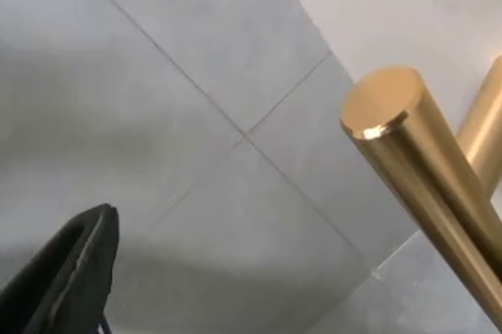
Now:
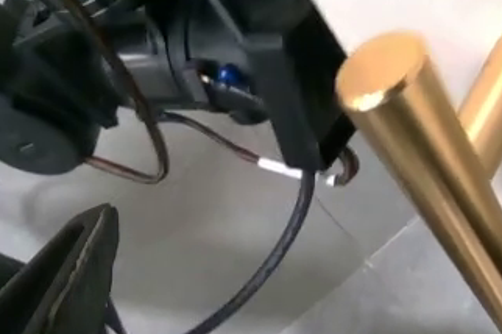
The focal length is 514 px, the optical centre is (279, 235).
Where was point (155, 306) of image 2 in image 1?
[154, 333]
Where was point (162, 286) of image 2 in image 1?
[165, 308]
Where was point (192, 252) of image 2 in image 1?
[196, 274]
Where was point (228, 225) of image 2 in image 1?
[231, 249]
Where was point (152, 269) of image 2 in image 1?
[155, 291]
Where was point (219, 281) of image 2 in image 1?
[221, 304]
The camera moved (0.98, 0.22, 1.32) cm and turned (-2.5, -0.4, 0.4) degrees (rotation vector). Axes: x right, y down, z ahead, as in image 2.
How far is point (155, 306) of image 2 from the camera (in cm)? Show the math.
Same point in image 1: (154, 333)
Lens distortion: small
Corrected for the turn = (154, 333) rotated by (2.5, 0.4, -0.4) degrees = (159, 311)
Disparity in y = 311 − 306 = 5 px, too small to triangulate
Depth ≈ 81.1 cm
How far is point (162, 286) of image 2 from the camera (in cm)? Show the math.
Same point in image 1: (165, 308)
Lens distortion: small
Corrected for the turn = (165, 308) rotated by (2.5, 0.4, -0.4) degrees = (170, 286)
Disparity in x = 170 − 162 = 8 px, too small to triangulate
Depth ≈ 78.8 cm
